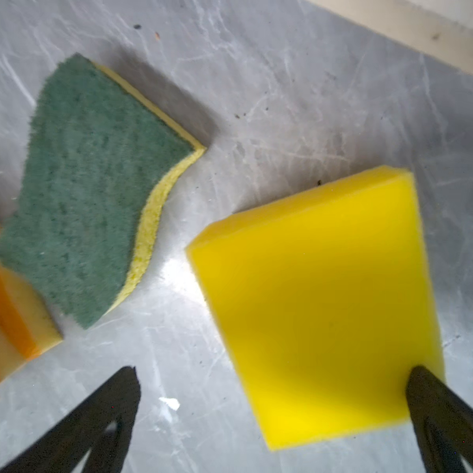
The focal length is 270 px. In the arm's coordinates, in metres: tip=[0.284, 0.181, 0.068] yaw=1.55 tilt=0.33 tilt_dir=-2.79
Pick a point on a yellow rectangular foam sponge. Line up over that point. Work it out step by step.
Yellow rectangular foam sponge: at (312, 273)
Spot straight below the gripper: (273, 375)
Offset right in the image ≈ 0.013 m
Offset up in the image ≈ 0.038 m
Image right, in the arm's axes = (cos(yaw), sin(yaw)) = (cos(1.55), sin(1.55)) = (0.021, 1.000)
Image up, in the arm's axes = (-sin(yaw), cos(yaw)) = (-1.000, 0.021)
Move = offset right · image right + offset up · image up = 0.013 · (0.021, 1.000) + 0.038 · (-1.000, 0.021) = (-0.038, 0.014) m
New position = tip + move = (0.284, 0.181) + (-0.038, 0.014) = (0.246, 0.195) m
Distance to move = √((-0.038)² + 0.014²) = 0.040 m
Lined up before moving (within 0.02 m)? 0.040 ≥ 0.02, so no
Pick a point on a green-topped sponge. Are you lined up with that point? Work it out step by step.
Green-topped sponge: at (109, 153)
Spot straight below the gripper: (273, 375)
Offset right in the image ≈ -0.081 m
Offset up in the image ≈ 0.077 m
Image right, in the arm's axes = (cos(yaw), sin(yaw)) = (cos(1.55), sin(1.55)) = (0.021, 1.000)
Image up, in the arm's axes = (-sin(yaw), cos(yaw)) = (-1.000, 0.021)
Move = offset right · image right + offset up · image up = -0.081 · (0.021, 1.000) + 0.077 · (-1.000, 0.021) = (-0.079, -0.079) m
New position = tip + move = (0.284, 0.181) + (-0.079, -0.079) = (0.205, 0.102) m
Distance to move = √((-0.079)² + (-0.079)²) = 0.112 m
Lined up (within 0.02 m)? 0.112 ≥ 0.02, so no
